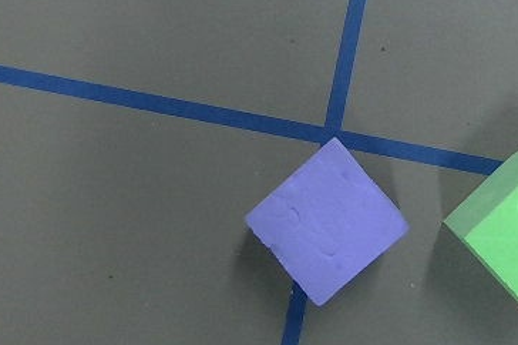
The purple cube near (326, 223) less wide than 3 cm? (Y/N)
N
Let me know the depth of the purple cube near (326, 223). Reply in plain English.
The estimated depth of the purple cube near (326, 223) from the camera is 32.7 cm.
